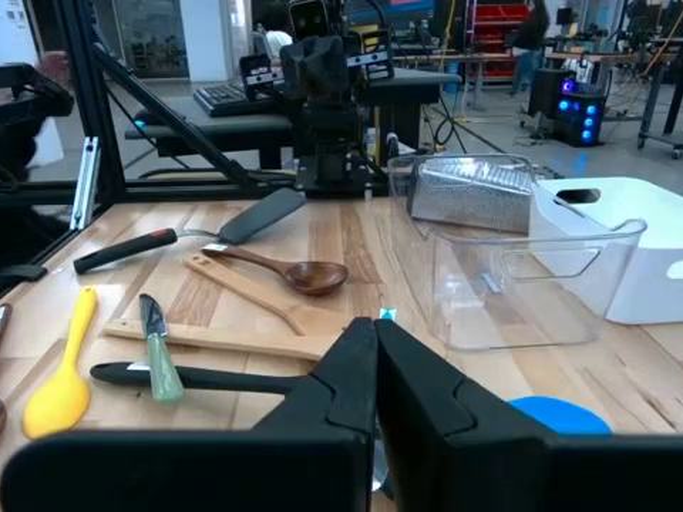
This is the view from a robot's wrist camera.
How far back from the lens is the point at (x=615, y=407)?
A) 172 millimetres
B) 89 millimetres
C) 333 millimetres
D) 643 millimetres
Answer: C
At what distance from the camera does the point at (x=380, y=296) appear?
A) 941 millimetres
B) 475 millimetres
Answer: B
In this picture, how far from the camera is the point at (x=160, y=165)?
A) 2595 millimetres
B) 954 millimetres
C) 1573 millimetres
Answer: B
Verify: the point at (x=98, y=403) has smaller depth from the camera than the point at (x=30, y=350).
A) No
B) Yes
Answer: B
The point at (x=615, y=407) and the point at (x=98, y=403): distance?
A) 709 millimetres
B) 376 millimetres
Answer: B
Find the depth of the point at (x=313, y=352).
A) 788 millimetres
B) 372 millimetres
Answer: B
